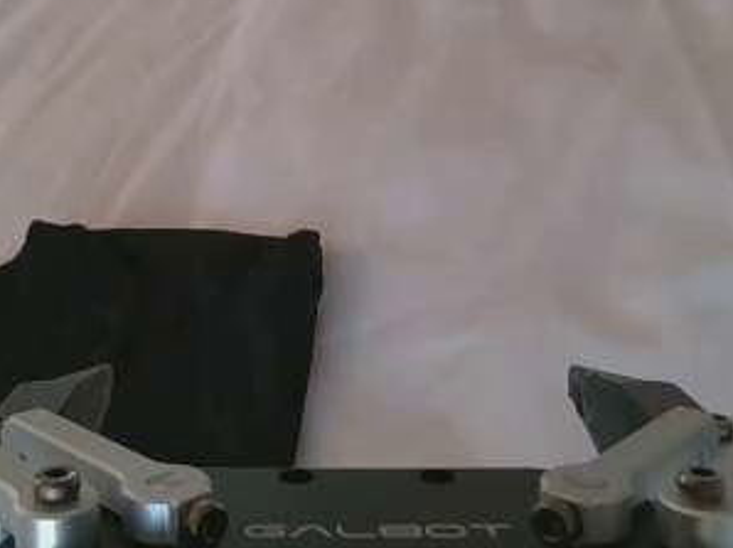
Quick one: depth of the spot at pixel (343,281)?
0.420 meters
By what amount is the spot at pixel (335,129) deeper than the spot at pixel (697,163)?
0.103 meters
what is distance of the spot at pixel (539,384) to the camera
0.350 meters
